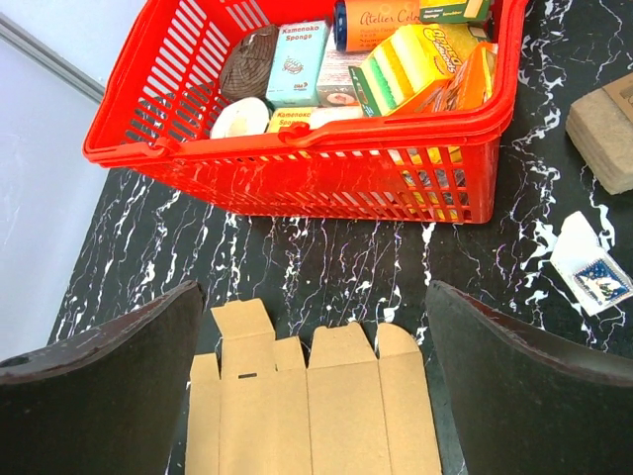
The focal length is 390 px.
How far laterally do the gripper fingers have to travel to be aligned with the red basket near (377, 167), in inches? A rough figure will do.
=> 2 inches right.
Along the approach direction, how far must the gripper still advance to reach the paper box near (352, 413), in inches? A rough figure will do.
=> Approximately 2 inches.
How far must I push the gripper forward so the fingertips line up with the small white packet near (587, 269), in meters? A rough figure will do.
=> The small white packet near (587, 269): 0.14 meters.
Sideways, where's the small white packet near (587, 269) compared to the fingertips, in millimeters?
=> My estimate is 264 millimeters right.
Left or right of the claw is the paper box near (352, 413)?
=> Going by the photo, right.
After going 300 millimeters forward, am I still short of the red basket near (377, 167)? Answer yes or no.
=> no
